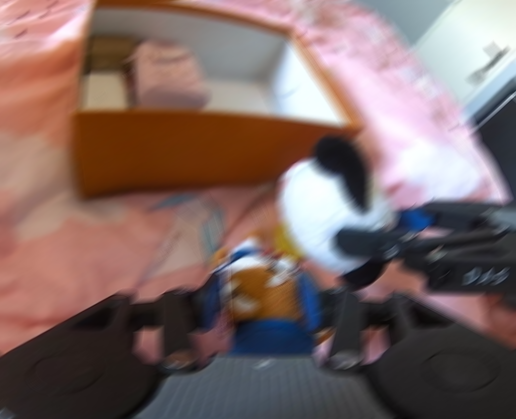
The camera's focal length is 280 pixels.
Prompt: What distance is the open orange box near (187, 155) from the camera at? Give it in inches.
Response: About 8.8 inches.

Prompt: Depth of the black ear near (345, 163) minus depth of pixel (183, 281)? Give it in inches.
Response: About -2.0 inches.

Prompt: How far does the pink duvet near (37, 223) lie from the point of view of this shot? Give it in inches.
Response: About 6.7 inches.

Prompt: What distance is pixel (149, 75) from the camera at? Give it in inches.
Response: About 9.8 inches.

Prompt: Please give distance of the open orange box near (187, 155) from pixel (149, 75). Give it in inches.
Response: About 4.4 inches.

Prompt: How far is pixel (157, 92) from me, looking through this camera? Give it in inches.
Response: About 9.9 inches.

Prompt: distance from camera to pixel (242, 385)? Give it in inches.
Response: About 2.1 inches.

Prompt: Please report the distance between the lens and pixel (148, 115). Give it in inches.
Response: About 6.5 inches.

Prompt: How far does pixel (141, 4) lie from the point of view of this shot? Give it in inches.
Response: About 9.3 inches.

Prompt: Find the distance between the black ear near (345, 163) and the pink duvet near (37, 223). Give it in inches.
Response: About 9.1 inches.

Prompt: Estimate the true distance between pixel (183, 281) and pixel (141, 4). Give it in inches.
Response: About 11.9 inches.

